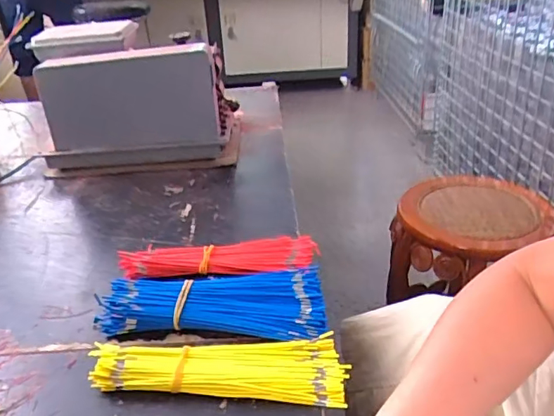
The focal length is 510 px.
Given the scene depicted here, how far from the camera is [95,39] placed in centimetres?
90.6

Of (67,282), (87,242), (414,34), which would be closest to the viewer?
(67,282)

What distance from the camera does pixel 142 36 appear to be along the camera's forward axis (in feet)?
6.29

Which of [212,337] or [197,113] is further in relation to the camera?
[197,113]

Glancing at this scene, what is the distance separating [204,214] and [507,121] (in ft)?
2.74

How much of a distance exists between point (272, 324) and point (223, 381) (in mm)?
86

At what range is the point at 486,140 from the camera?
4.490 ft

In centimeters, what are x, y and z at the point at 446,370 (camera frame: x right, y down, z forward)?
(11.2, 10.8, 34.1)

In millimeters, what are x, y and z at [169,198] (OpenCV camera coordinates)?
(-174, -15, 831)

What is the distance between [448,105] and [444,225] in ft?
2.21

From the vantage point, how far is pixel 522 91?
1.15 metres

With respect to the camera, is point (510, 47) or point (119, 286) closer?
point (119, 286)

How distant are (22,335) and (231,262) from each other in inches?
9.77

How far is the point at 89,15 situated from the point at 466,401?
2.21 m

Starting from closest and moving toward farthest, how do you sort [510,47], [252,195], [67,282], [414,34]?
[67,282] → [252,195] → [510,47] → [414,34]

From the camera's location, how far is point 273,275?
584 mm

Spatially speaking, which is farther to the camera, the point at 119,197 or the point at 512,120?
the point at 512,120

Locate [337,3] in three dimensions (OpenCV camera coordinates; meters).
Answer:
(0.302, -1.028, 2.575)

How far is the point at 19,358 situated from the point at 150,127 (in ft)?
1.56

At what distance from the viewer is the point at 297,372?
0.48m

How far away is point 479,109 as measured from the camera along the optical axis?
1377 mm

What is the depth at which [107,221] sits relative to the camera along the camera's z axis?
0.78 metres

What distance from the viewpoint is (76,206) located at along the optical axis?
832 mm
